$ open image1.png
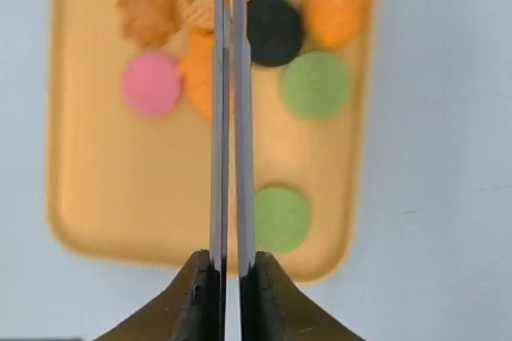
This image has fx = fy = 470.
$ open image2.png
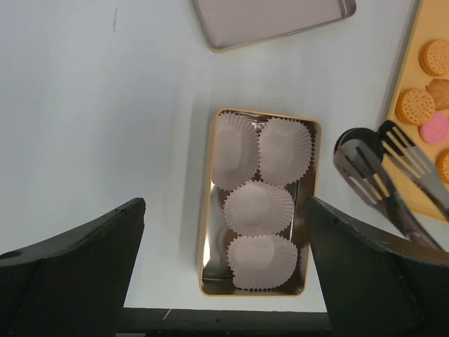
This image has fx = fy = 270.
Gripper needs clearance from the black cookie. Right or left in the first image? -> Left
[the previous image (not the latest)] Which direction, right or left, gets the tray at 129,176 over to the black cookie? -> Right
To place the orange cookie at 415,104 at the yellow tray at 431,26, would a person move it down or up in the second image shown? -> Up
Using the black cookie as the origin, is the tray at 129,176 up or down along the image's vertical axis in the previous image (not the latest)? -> Down
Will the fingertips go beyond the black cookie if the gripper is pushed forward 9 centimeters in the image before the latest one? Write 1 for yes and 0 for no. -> 0
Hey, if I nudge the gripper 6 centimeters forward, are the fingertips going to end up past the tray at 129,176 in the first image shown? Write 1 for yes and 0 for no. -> 0
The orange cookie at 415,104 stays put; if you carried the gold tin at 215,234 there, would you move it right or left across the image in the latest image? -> Right
